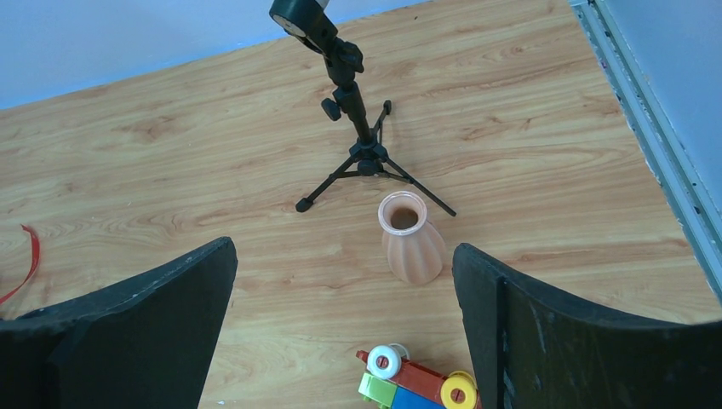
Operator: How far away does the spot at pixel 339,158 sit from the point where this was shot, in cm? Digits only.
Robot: 49.0
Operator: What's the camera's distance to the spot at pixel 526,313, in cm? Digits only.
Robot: 8.3
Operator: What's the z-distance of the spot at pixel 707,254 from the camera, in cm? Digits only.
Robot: 36.3
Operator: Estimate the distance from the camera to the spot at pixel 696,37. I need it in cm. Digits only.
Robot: 38.3
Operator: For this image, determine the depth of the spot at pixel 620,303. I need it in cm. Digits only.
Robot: 33.5
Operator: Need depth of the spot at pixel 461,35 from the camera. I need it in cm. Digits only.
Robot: 53.8
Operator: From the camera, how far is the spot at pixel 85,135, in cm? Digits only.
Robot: 65.5
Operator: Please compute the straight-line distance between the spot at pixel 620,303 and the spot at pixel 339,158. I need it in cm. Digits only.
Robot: 34.5
